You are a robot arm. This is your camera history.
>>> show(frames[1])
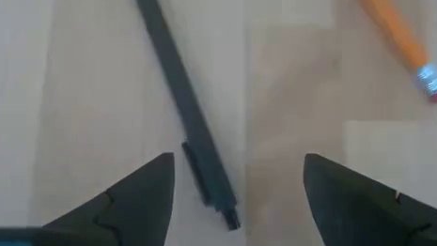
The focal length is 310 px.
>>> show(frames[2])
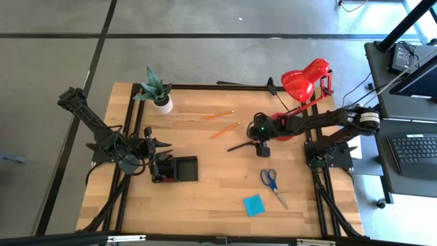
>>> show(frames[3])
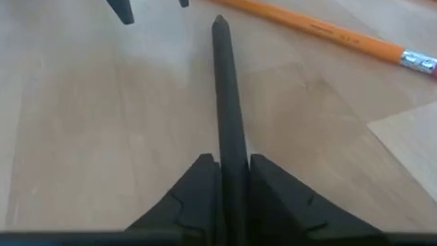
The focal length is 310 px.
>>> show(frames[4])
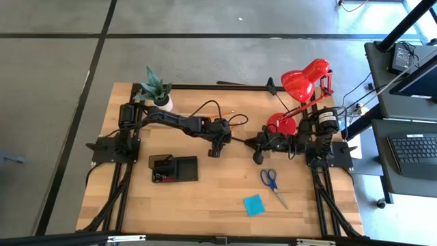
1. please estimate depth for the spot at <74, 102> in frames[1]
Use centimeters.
13.4 cm.
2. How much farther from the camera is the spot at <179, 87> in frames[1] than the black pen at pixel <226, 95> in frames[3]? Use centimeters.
2.9 cm.
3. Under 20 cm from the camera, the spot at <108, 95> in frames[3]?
Yes.
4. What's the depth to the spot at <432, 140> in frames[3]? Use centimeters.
10.1 cm.
